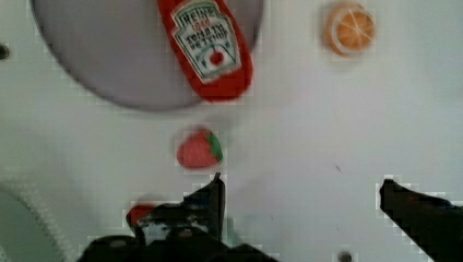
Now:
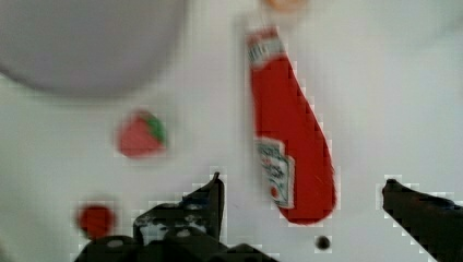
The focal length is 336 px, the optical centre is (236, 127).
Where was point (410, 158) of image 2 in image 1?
[329, 134]
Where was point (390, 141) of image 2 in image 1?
[313, 117]
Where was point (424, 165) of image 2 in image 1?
[342, 141]
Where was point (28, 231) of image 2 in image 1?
out of view
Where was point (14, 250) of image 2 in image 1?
out of view
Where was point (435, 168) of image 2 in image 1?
[352, 145]
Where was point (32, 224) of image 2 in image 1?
out of view
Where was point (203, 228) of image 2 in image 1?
on the gripper
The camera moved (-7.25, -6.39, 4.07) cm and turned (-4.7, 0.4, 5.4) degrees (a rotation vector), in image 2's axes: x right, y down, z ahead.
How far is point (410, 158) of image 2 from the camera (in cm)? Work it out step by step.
Same point in image 1: (329, 134)
Lens distortion: small
Without the rotation = (329, 134) rotated by (4.7, -0.4, -5.4) degrees = (326, 98)
Disparity in x = 326 - 410 = -84 px
Pixels from centre = 326 - 236 = 90 px
Depth = (focal length × move right - pixels from centre × move ahead) / disparity = (336 × (-7.25) - 90 × 4.07) / (-84) = (-2436 - 366.3) / (-84) = -2802.3 / (-84) = 33.4 cm
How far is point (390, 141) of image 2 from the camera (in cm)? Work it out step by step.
Same point in image 1: (313, 117)
Lens distortion: small
Without the rotation = (313, 117) rotated by (4.7, -0.4, -5.4) degrees = (308, 82)
Disparity in x = 308 - 390 = -82 px
Pixels from centre = 308 - 236 = 72 px
Depth = (focal length × move right - pixels from centre × move ahead) / disparity = (336 × (-7.25) - 72 × 4.07) / (-82) = (-2436 - 293.04) / (-82) = -2729.04 / (-82) = 33.3 cm
